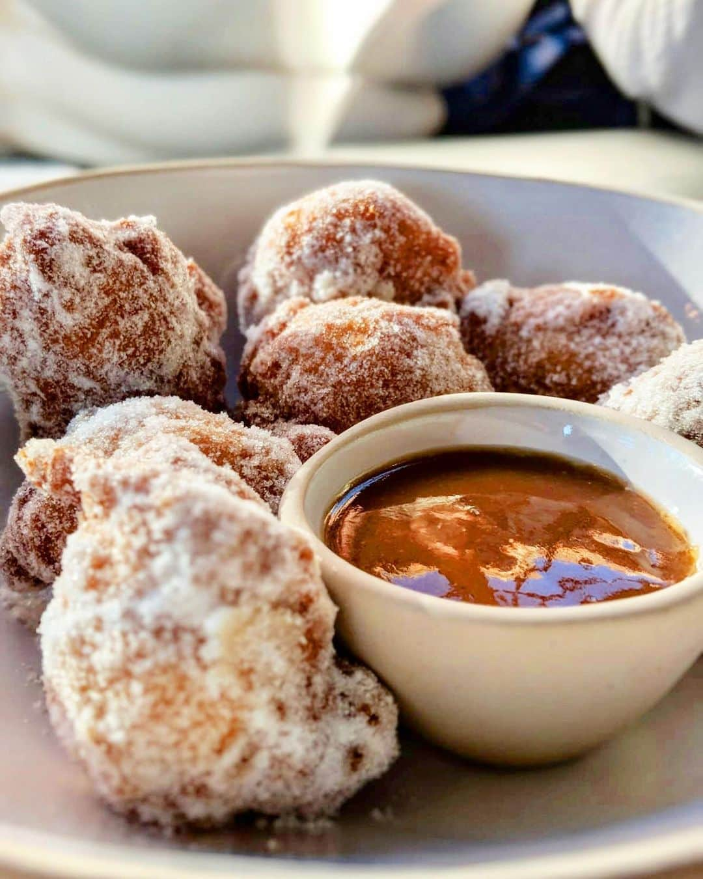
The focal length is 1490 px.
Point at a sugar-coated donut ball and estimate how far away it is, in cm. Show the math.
Pixel: (203, 657)
Opposite edges: (74, 467), (319, 815)
Span in pixels = √((319 − 74)² + (815 − 467)²) = 426 px
True span ≈ 5.5 cm
Depth = focal length × true span / span in pixels = 1490 × 5.5 / 426 = 19.2 cm
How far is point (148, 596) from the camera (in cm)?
19.1
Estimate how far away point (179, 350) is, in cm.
26.3
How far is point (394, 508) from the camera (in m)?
0.232
